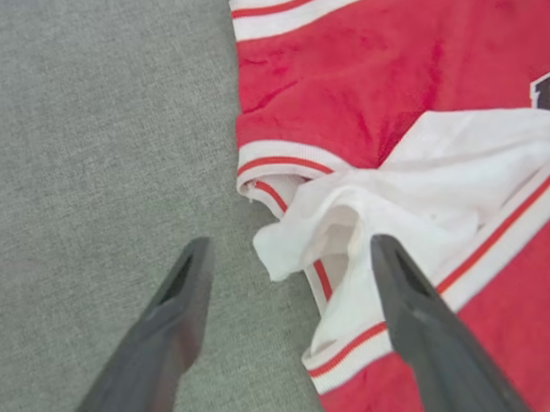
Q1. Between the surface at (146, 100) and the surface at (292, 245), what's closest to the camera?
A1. the surface at (292, 245)

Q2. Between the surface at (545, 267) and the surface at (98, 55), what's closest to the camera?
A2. the surface at (545, 267)

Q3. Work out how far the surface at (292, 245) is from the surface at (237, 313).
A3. 4.2 centimeters

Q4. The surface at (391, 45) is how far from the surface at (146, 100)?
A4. 13.4 centimeters

